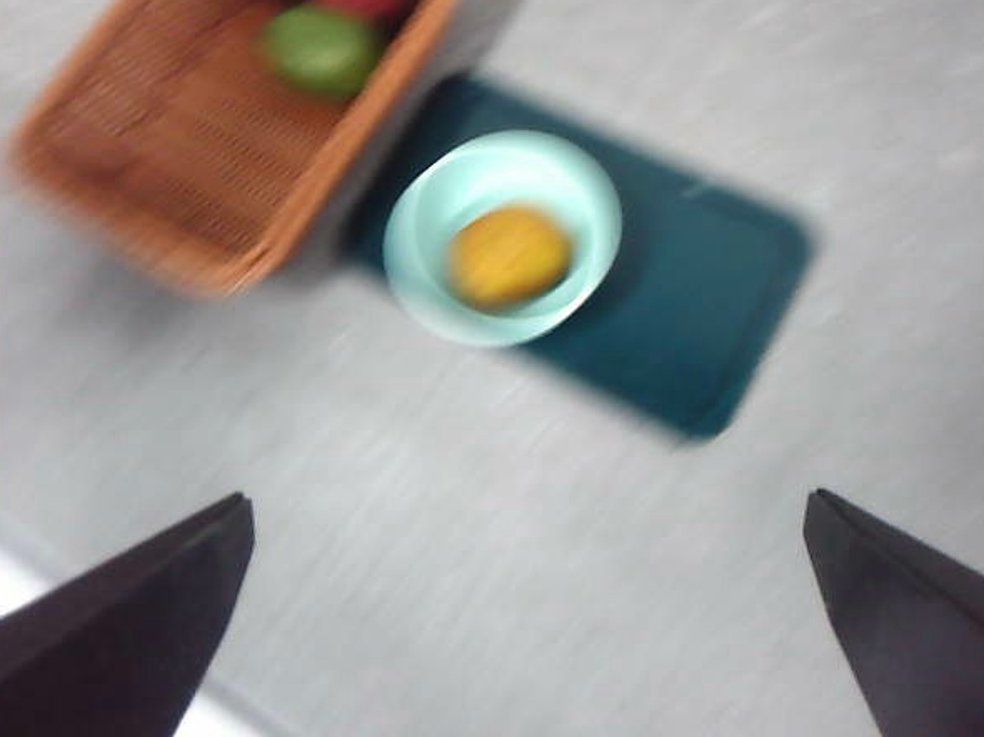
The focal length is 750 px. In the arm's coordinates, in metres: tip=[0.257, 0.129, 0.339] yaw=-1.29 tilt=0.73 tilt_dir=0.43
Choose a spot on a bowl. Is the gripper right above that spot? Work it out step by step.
Bowl: at (419, 220)
Going straight down, the gripper lands at: (596, 581)
Error right in the image ≈ -0.097 m
Error up in the image ≈ 0.195 m
Image right, in the arm's axes = (cos(yaw), sin(yaw)) = (cos(-1.29), sin(-1.29)) = (0.277, -0.961)
Image up, in the arm's axes = (-sin(yaw), cos(yaw)) = (0.961, 0.277)
Move = error right × image right + error up × image up = -0.097 × (0.277, -0.961) + 0.195 × (0.961, 0.277) = (0.161, 0.147) m
Goal = tip + move = (0.257, 0.129) + (0.161, 0.147) = (0.418, 0.276) m
Length of the move = √(0.161² + 0.147²) = 0.218 m
Lined up (within 0.02 m)? 0.218 ≥ 0.02, so no
